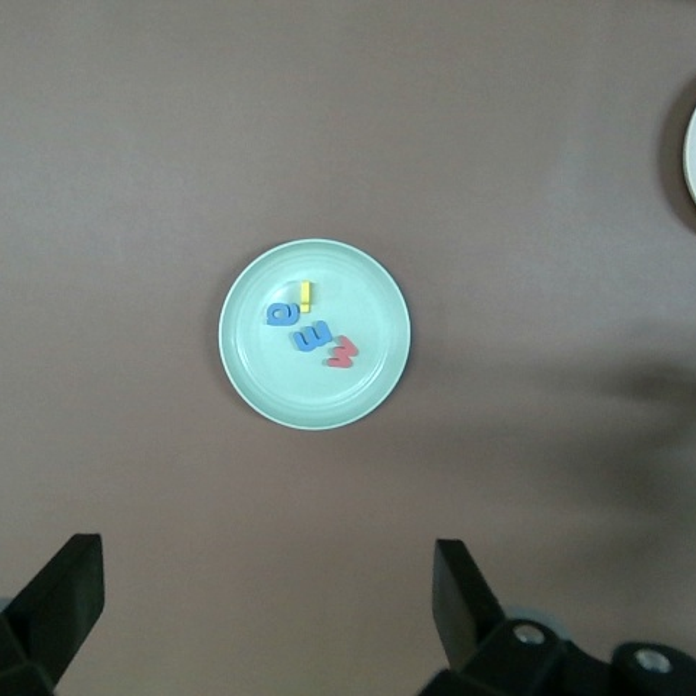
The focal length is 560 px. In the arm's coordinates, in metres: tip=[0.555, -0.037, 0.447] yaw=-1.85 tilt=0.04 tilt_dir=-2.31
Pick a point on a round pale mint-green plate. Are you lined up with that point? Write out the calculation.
Round pale mint-green plate: pixel (286, 383)
Spot straight below the gripper: (280, 368)
Offset right in the picture ≈ 0.006 m
Offset up in the picture ≈ -0.016 m
Picture right, in the arm's axes = (cos(yaw), sin(yaw)) = (cos(-1.85), sin(-1.85)) = (-0.276, -0.961)
Picture up, in the arm's axes = (-sin(yaw), cos(yaw)) = (0.961, -0.276)
Move = offset right * picture right + offset up * picture up = 0.006 * (-0.276, -0.961) + (-0.016) * (0.961, -0.276) = (-0.017, -0.001) m
Target = tip + move = (0.555, -0.037) + (-0.017, -0.001) = (0.538, -0.038) m
Distance to move = sqrt((-0.017)^2 + (-0.001)^2) = 0.017 m
Lined up (within 0.02 m)? 0.017 < 0.02, so yes
